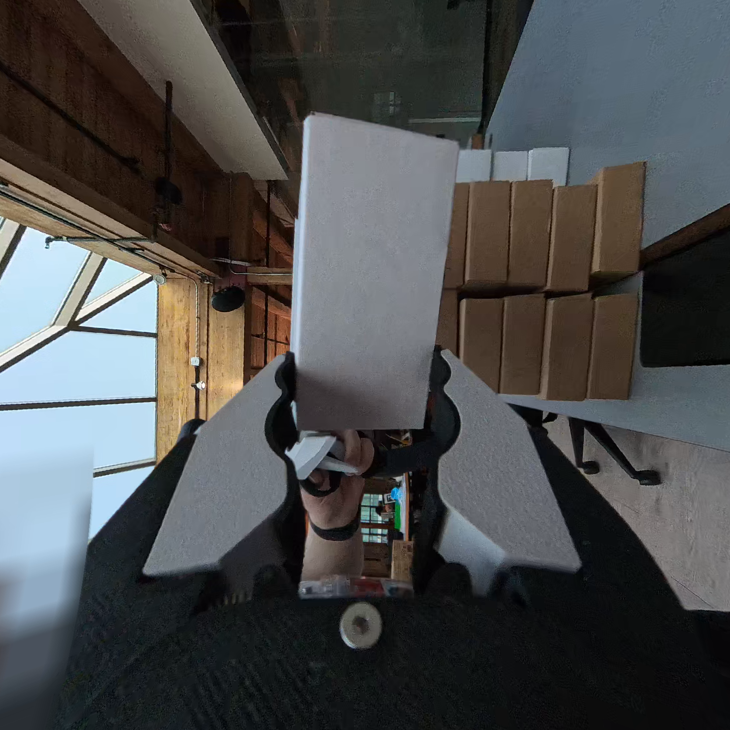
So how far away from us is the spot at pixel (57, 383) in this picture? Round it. About 13 feet.
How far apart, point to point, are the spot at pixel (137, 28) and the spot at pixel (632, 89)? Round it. About 12 feet.
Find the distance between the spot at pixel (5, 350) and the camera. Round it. About 11 feet.
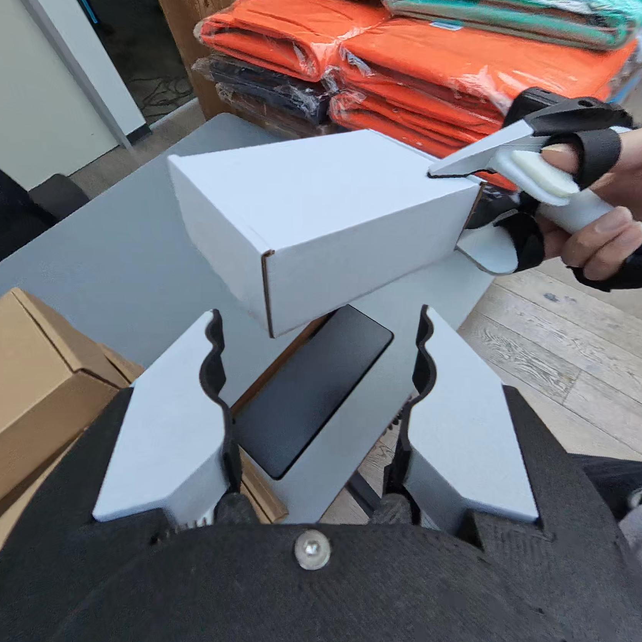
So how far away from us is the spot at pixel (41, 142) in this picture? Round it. About 6 feet.
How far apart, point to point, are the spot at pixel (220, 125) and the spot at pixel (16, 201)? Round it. About 2 feet.
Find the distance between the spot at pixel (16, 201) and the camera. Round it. About 3 feet.
